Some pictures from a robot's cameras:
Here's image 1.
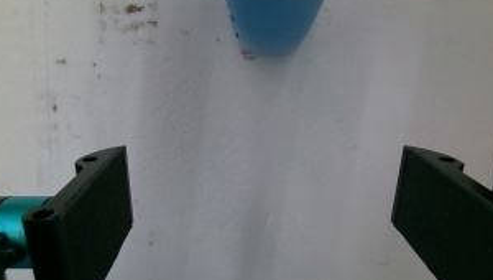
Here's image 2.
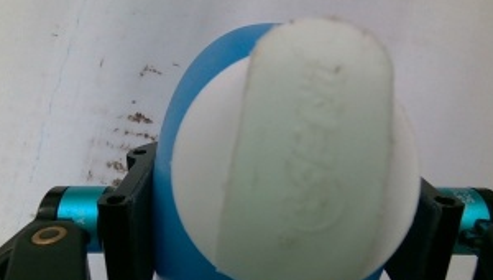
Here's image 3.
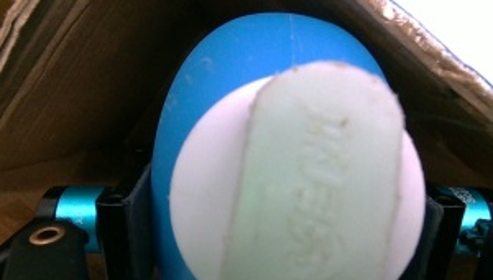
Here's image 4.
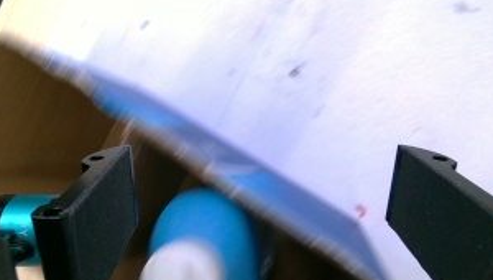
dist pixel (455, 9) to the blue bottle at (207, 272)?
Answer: 11.8 inches
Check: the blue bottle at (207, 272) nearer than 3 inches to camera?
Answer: no
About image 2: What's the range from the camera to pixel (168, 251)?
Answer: 3.2 inches
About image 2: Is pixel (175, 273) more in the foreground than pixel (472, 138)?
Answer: yes
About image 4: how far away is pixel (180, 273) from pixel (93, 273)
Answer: 2.7 inches
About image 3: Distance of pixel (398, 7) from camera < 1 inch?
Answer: no
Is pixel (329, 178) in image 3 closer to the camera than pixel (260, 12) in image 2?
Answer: yes
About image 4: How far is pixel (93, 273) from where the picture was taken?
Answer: 3.0 inches
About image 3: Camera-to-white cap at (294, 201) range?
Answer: 2.3 inches
